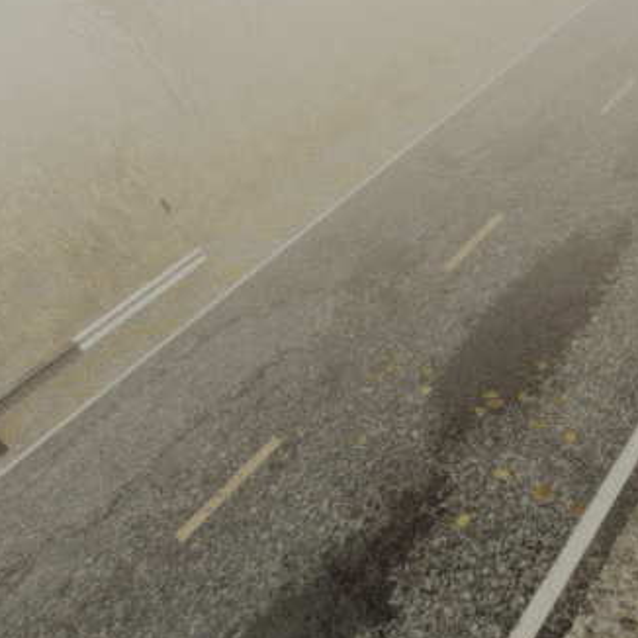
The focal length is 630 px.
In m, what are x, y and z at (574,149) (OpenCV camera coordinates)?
(4.56, -3.02, 10.56)

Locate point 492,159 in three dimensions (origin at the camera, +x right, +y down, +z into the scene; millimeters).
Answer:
(3281, -3001, 11346)

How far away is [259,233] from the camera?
12.8m

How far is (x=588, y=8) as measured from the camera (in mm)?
16149

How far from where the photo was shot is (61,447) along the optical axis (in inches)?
372

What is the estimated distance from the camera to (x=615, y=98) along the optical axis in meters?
11.5

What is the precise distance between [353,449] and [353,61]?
49.0ft

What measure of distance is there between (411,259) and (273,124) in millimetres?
9223

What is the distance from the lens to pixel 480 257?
30.0 ft

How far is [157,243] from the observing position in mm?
13027

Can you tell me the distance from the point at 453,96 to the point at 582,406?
10.6 metres

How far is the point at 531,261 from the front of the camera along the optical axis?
866cm

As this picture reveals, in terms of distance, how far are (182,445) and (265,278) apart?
3.63 metres

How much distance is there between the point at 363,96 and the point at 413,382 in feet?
37.9

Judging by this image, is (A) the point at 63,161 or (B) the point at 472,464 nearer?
(B) the point at 472,464

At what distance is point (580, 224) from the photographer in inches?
351

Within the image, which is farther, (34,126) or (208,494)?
(34,126)

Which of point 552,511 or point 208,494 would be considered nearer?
point 552,511

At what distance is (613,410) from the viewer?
6419mm

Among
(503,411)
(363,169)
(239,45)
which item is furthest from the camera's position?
(239,45)

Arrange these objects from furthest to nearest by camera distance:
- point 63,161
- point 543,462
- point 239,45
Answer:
1. point 239,45
2. point 63,161
3. point 543,462

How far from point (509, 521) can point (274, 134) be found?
1357cm

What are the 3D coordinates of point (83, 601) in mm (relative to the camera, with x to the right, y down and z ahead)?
(-2428, 2972, 7067)
